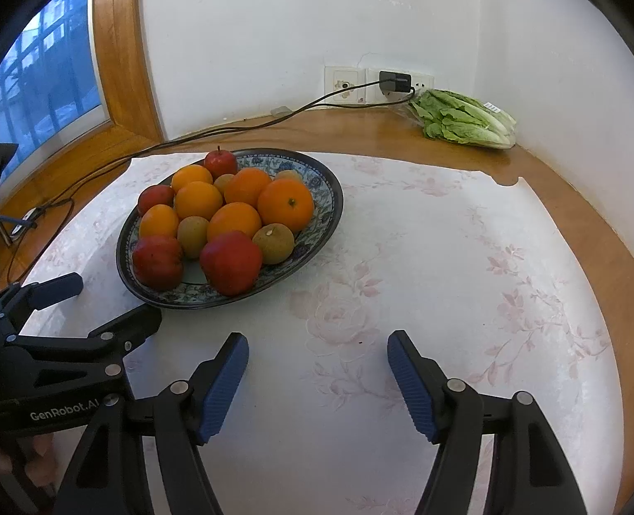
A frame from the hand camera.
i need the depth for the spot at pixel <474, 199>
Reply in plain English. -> From the look of it, the spot at pixel <474, 199> is 8.2 inches from the camera.
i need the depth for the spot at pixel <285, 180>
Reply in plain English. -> From the look of it, the spot at pixel <285, 180> is 6.2 inches from the camera.
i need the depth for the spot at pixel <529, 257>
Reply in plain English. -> From the look of it, the spot at pixel <529, 257> is 6.0 inches from the camera.
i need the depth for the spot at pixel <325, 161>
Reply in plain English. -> From the look of it, the spot at pixel <325, 161> is 10.3 inches from the camera.
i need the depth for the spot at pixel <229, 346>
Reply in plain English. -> From the look of it, the spot at pixel <229, 346> is 3.9 inches from the camera.
